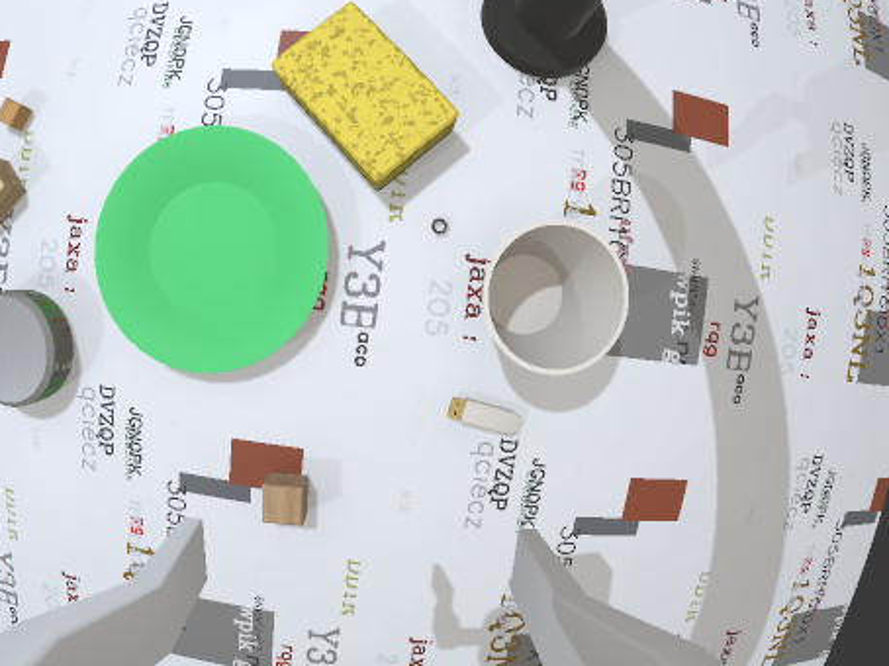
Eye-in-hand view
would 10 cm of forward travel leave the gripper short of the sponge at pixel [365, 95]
Yes

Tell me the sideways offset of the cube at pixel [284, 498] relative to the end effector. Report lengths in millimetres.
53 left

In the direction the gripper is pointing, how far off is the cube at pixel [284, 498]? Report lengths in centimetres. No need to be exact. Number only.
24

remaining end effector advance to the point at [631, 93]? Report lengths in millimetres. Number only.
265

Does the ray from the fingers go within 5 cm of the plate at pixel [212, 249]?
No

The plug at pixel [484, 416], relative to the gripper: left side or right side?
right

